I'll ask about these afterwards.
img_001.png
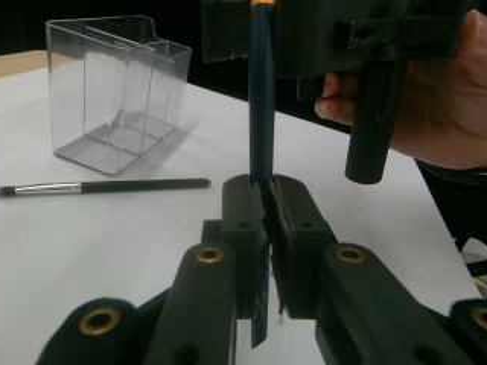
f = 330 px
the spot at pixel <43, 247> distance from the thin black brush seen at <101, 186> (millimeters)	63
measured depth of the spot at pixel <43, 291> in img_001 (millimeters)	164
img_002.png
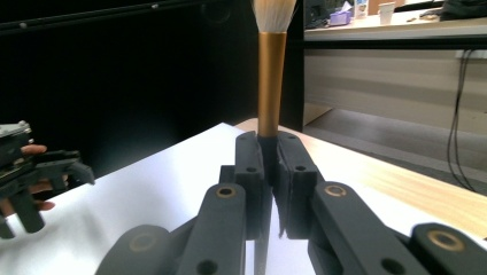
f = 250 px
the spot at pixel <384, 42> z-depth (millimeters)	929
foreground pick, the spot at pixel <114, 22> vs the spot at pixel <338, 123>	spot at pixel <114, 22>
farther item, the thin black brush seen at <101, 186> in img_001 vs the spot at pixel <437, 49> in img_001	thin black brush seen at <101, 186> in img_001
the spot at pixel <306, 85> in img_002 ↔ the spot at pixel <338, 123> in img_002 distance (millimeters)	434
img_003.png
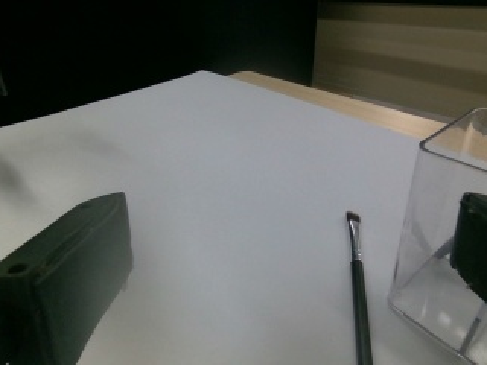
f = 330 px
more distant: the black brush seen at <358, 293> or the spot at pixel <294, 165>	spot at pixel <294, 165>
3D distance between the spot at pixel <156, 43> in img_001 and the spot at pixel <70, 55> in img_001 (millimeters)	61
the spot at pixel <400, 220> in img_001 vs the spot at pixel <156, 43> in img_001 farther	spot at pixel <400, 220> in img_001
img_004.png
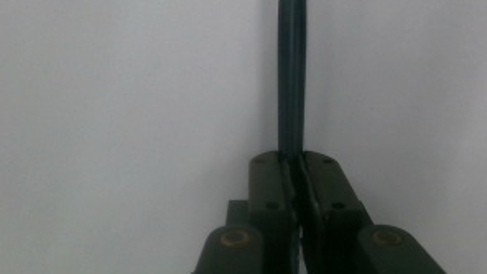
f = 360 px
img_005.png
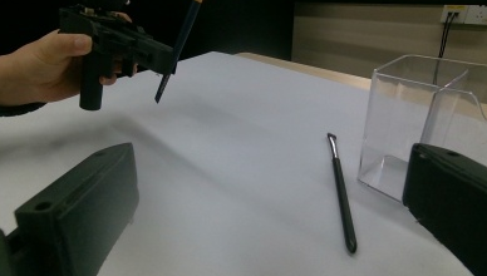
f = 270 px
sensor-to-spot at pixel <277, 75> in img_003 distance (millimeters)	1204
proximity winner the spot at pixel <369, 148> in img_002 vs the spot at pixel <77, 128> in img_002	spot at pixel <77, 128> in img_002
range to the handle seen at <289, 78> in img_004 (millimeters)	92
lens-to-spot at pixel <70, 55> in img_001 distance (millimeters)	216
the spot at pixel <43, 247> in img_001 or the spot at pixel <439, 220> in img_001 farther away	spot at pixel <439, 220> in img_001
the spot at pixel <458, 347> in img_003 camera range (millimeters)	154
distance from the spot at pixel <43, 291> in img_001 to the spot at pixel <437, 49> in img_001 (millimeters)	209
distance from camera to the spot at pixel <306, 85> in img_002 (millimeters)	1752
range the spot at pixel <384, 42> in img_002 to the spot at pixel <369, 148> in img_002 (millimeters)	820
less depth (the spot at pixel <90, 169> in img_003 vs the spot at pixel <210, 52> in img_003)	spot at pixel <90, 169> in img_003
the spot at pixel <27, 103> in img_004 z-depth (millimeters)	112
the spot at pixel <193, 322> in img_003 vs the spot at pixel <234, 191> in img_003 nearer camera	spot at pixel <193, 322> in img_003
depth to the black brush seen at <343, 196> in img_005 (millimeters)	220
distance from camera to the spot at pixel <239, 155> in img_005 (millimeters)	292
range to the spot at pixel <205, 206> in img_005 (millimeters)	232
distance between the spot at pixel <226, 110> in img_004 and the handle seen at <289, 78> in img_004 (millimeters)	28
